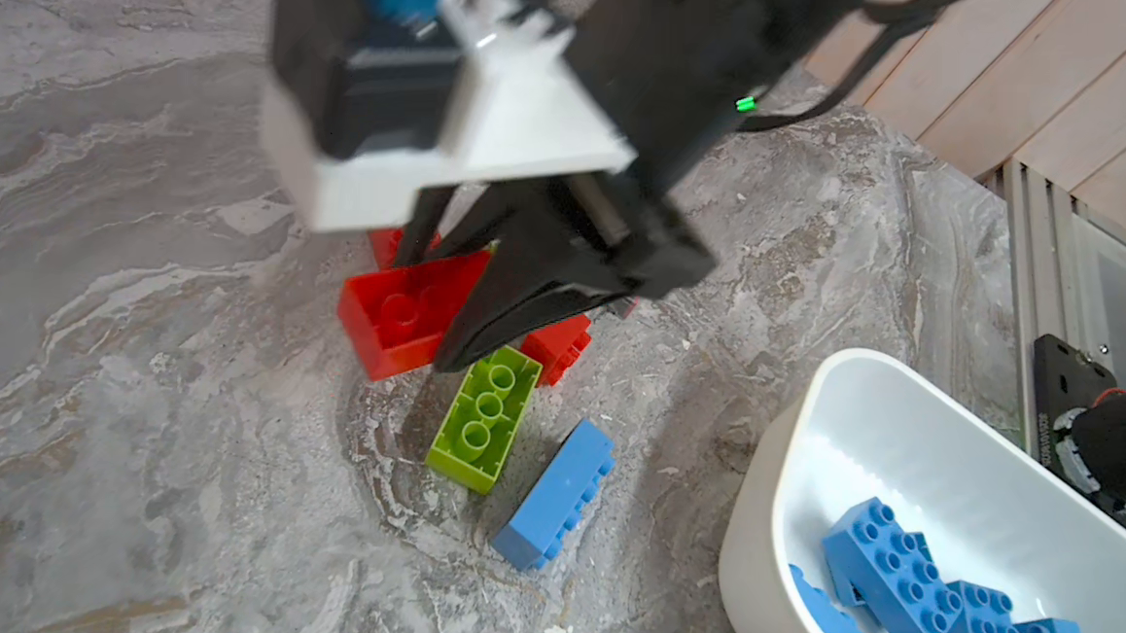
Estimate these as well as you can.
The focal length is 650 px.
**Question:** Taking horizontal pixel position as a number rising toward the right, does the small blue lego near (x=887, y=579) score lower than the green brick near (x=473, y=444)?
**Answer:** No

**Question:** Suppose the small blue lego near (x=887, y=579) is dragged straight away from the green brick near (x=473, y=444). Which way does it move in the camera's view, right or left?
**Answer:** Right

